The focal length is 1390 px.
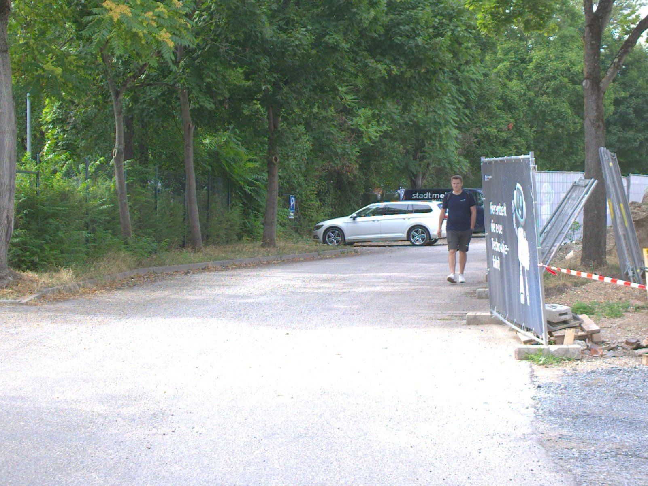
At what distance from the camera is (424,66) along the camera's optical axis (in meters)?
33.7

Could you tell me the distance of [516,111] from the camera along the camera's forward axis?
67.5m

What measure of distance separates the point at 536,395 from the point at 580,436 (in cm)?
167

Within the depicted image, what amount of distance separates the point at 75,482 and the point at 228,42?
23.7m

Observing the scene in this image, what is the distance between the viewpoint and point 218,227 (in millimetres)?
36260

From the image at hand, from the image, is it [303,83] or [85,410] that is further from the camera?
[303,83]

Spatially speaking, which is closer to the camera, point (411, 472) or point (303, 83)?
point (411, 472)

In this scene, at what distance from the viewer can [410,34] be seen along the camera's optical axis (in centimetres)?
3324

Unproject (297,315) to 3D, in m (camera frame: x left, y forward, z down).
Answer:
(0.34, 18.02, 0.94)

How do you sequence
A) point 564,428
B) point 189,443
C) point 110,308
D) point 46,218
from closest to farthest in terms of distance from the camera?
point 189,443 → point 564,428 → point 110,308 → point 46,218

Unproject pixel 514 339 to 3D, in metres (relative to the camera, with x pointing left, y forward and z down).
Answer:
(-2.09, 15.17, 1.05)

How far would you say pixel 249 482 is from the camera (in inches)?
303

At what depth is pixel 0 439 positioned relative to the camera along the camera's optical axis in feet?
29.2

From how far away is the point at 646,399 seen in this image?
10821 mm

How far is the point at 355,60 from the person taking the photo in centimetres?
3238

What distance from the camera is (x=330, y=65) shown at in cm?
3463

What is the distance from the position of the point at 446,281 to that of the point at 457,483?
1578 cm

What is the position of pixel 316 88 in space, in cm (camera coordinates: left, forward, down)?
(16, 3216, -357)

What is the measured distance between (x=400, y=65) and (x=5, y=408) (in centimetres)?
2411

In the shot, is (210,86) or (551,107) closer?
(210,86)

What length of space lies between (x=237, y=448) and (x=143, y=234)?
18293mm

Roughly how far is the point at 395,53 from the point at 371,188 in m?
18.7

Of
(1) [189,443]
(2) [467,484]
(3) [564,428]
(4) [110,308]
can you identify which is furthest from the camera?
(4) [110,308]
